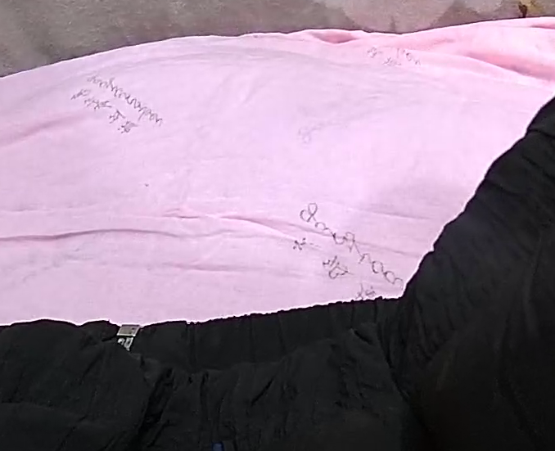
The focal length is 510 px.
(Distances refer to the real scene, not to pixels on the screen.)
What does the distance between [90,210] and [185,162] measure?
2.28 inches

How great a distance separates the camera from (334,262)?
0.214 meters

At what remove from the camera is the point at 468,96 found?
1.067 feet

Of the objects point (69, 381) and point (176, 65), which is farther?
point (176, 65)

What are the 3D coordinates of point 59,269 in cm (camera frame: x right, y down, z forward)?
(-10.7, 1.9, 23.2)

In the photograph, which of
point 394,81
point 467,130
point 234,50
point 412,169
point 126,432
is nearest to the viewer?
point 126,432

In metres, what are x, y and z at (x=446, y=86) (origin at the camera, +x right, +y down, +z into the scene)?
(0.121, -0.102, 0.335)

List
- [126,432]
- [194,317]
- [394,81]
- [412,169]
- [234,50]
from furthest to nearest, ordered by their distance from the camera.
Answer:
[234,50]
[394,81]
[412,169]
[194,317]
[126,432]

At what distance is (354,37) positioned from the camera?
1.383ft

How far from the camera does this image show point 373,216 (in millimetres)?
232

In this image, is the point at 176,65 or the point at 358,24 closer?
the point at 176,65

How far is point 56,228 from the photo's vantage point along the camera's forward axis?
0.836ft

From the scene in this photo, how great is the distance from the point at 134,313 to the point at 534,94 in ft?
1.031

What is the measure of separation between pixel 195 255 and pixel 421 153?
133 millimetres

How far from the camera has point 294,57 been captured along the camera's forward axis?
372 mm

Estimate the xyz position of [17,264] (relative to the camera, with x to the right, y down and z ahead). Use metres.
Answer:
(-0.136, 0.017, 0.240)

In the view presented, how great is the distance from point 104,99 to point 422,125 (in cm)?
21.3

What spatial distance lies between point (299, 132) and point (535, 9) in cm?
28.8

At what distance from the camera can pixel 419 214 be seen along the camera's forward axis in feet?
0.757

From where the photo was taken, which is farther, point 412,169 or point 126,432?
point 412,169

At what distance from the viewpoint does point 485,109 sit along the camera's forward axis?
31.0 centimetres

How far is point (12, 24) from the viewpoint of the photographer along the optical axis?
422 millimetres

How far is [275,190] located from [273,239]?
3.3 cm
